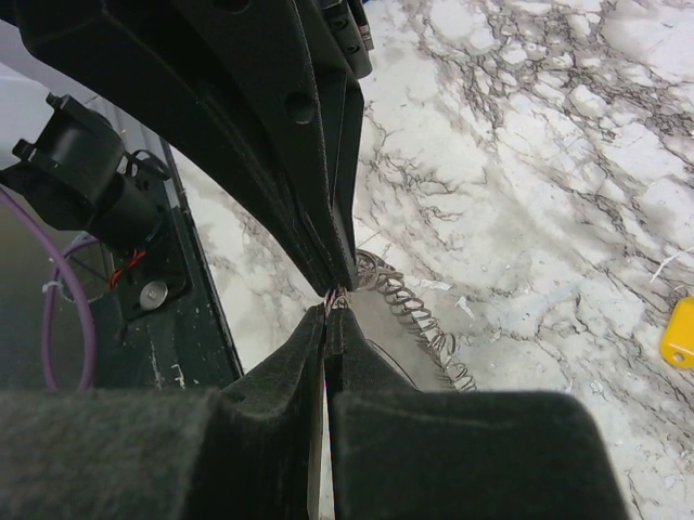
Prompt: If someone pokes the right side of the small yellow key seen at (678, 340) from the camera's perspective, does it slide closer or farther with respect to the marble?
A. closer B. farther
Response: A

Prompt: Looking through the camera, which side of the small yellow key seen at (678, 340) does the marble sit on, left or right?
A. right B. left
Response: B

